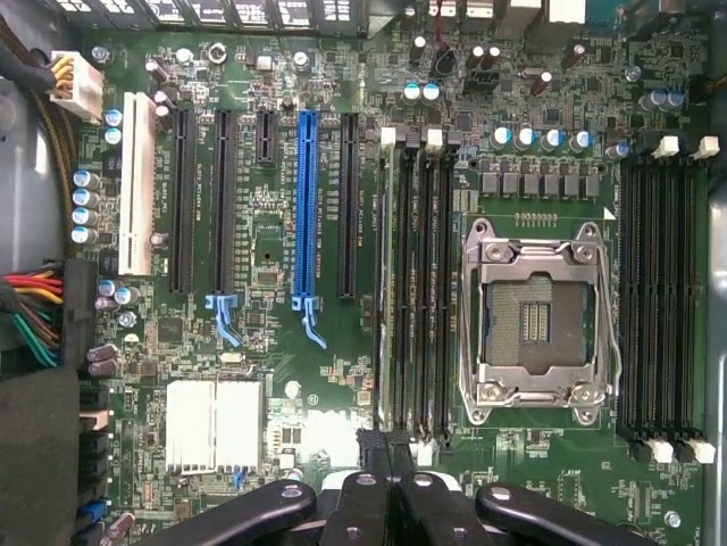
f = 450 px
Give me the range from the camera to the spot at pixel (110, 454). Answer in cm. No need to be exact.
22 cm

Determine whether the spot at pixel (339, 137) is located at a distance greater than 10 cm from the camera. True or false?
true

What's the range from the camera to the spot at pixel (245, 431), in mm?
215 mm

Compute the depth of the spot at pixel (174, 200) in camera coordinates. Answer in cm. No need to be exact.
22 cm

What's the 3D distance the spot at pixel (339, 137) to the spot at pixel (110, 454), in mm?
197 mm

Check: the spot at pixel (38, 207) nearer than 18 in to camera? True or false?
true

